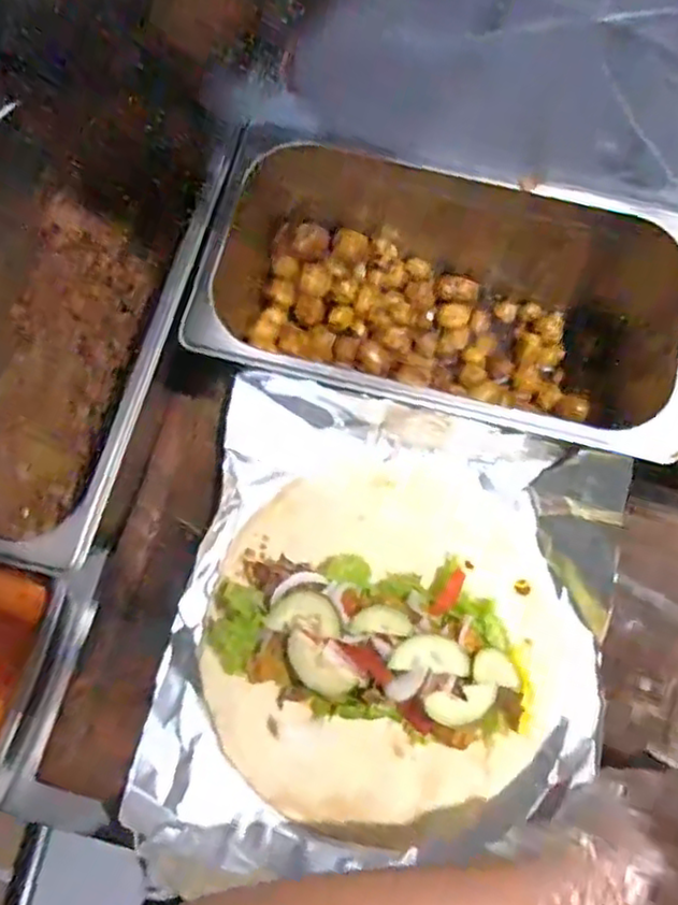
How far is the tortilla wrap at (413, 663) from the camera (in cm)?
47.0
